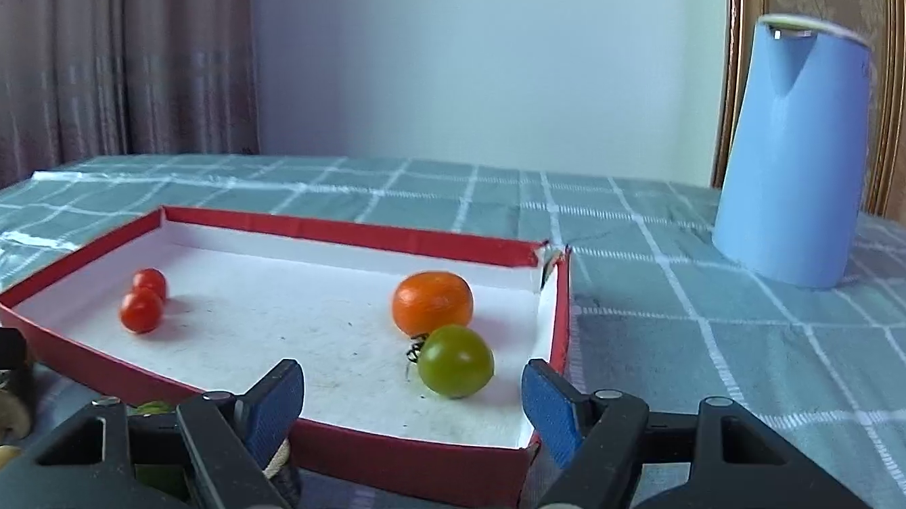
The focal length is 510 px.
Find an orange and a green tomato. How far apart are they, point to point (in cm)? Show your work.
Orange: at (432, 299), depth ≈ 26.8 cm
Green tomato: at (454, 357), depth ≈ 22.2 cm
Offset across the image ≈ 2.3 cm
Depth offset = 26.8 - 22.2 = 4.6 cm
Straight-line distance = √(offset across the image² + depth offset²) = √(2.3² + 4.6²) = 5.1 cm
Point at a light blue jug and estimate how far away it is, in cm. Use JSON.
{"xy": [796, 165], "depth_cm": 32.7}
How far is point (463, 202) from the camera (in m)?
0.512
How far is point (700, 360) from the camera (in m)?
0.255
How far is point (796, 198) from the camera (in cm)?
33.2
